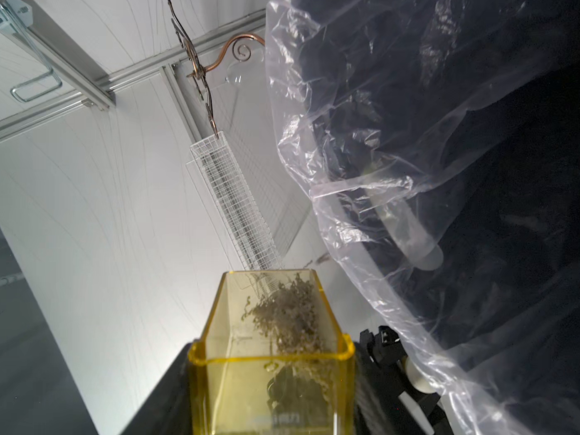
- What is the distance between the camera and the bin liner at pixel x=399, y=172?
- 18.4 cm
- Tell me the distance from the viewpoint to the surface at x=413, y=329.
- 18.3 cm
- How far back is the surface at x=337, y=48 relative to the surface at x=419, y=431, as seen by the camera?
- 9.0 cm
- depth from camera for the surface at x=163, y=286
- 71.9 cm
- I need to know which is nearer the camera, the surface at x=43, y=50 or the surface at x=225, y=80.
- the surface at x=43, y=50
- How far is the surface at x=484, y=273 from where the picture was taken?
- 18.3 cm
